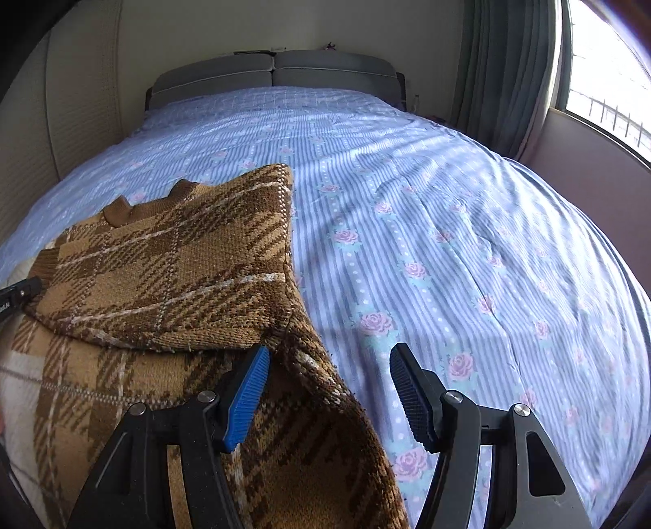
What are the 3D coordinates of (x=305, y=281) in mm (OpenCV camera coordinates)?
(-16, 1, 176)

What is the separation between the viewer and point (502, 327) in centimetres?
16.1

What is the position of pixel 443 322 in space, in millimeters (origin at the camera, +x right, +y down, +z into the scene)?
(80, 30, 161)

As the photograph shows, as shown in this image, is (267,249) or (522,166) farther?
(522,166)

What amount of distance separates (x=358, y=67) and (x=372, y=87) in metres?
0.197

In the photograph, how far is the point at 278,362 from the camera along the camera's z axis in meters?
0.128

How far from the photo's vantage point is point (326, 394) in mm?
104

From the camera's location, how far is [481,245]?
231mm

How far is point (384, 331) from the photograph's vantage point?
15.1cm

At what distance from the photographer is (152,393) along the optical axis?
10.6 centimetres

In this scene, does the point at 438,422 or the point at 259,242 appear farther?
the point at 259,242

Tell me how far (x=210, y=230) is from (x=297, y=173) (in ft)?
0.503

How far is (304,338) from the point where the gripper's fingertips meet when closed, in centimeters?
1.8

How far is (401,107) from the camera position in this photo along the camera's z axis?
1.414 meters

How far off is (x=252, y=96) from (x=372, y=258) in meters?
1.304

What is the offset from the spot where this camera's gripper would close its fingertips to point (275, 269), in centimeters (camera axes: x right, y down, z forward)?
(-3.3, -4.2, 2.1)

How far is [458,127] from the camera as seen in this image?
1663 mm

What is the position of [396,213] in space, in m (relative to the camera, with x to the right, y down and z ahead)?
(0.071, -0.070, 0.252)

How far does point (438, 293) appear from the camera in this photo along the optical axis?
180 millimetres

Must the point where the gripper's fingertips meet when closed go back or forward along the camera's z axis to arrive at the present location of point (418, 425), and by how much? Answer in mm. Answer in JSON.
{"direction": "back", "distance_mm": 57}

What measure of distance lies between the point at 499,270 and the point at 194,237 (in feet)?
0.901

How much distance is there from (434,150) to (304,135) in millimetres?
280

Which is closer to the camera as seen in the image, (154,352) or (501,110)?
(154,352)

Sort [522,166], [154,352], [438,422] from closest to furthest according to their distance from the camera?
[438,422]
[154,352]
[522,166]

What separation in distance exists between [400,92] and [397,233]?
5.897 feet

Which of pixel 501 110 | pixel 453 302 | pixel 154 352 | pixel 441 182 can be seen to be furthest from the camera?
pixel 501 110

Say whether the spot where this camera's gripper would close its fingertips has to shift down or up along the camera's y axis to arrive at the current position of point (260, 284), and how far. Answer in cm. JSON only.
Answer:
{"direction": "up", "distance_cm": 3.4}
